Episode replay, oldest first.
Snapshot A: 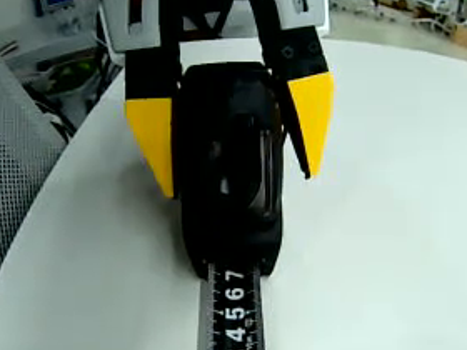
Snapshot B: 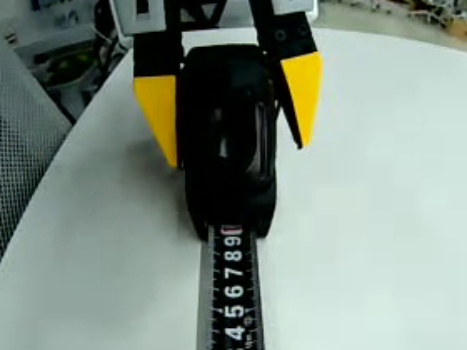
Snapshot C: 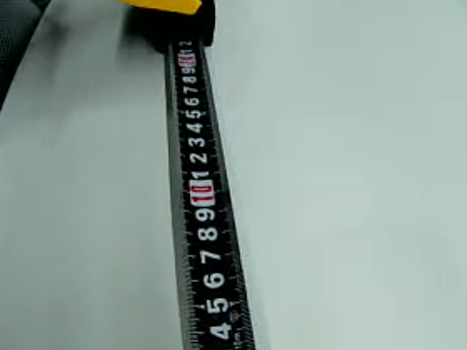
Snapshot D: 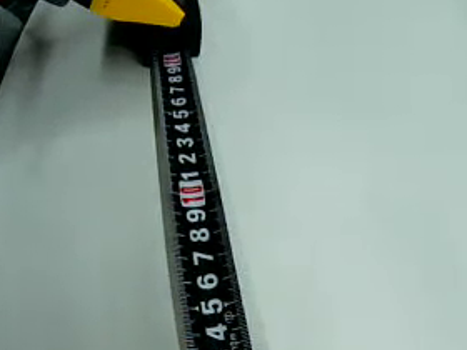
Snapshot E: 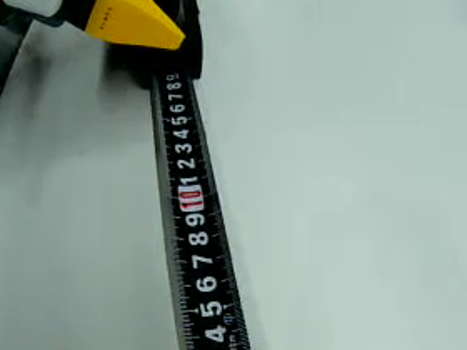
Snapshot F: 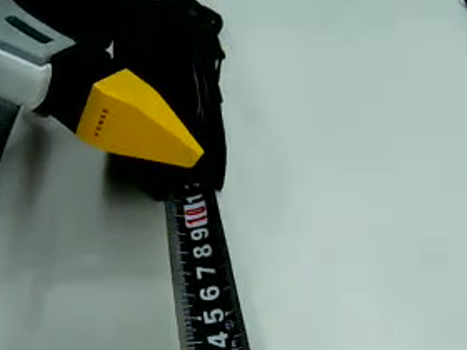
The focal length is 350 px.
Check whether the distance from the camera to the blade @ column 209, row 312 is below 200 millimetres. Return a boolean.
True
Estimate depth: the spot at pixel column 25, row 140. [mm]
227 millimetres.
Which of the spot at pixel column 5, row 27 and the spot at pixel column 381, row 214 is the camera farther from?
The spot at pixel column 381, row 214.
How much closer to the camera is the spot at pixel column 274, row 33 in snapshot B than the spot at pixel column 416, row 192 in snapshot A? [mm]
49 millimetres.
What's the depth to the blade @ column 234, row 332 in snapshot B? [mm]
130 millimetres.
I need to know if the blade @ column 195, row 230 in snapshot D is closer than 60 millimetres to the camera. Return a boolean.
False
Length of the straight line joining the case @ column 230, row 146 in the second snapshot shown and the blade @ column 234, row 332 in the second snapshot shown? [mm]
82 millimetres.
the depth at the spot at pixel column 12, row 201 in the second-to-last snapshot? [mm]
177 millimetres.
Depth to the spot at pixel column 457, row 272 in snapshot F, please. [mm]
142 millimetres.
